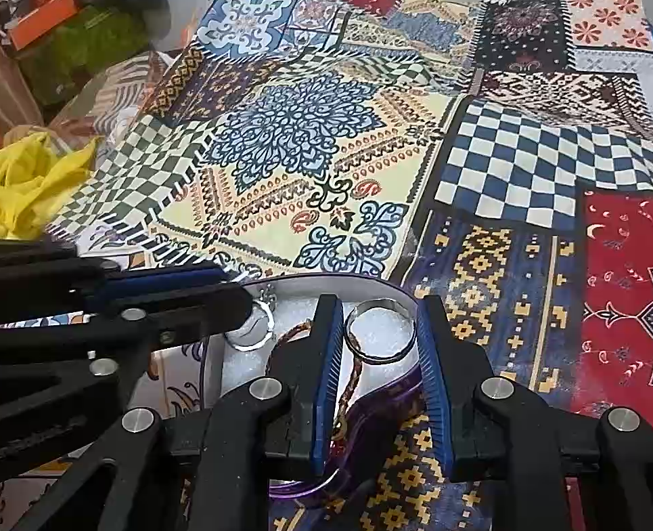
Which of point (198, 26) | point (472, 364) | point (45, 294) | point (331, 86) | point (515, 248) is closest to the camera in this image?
point (472, 364)

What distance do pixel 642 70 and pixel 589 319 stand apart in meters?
0.436

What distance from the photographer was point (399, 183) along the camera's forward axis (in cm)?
23.4

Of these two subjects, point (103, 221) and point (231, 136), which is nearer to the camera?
point (103, 221)

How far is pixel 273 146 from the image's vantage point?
0.277 m

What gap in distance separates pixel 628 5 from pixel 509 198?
1.626 ft

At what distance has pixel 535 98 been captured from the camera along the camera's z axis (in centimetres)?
39.7

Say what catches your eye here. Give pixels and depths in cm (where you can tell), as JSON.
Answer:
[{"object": "bedspread", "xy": [522, 165], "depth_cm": 22.9}, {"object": "silver ring", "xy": [380, 331]}]

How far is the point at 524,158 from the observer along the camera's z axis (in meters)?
0.231

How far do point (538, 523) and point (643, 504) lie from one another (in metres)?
0.020

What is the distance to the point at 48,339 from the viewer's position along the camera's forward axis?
9.4 centimetres

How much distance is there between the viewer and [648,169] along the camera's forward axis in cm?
22.1

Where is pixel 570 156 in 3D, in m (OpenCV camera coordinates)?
(0.160, -0.068, 0.235)

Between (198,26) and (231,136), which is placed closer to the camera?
(231,136)

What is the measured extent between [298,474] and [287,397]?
0.016m

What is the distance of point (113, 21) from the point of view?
1.279 metres

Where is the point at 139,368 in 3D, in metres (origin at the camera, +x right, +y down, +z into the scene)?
(-0.051, 0.029, 0.104)

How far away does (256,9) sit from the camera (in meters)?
0.503
